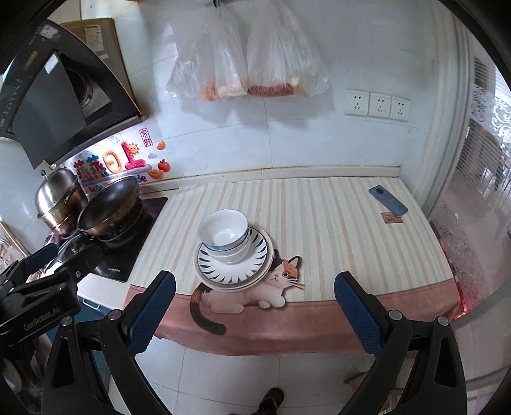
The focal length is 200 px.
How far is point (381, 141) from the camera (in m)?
0.57
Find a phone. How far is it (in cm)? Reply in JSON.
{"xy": [384, 196], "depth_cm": 57.6}
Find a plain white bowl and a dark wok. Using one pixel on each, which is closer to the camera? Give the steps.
Plain white bowl: at (222, 229), depth ~ 47.0 cm
Dark wok: at (114, 202), depth ~ 65.2 cm
Comparison: 47.0 < 65.2
Closer: plain white bowl
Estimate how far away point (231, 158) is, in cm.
69.7
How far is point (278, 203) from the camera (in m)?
0.64
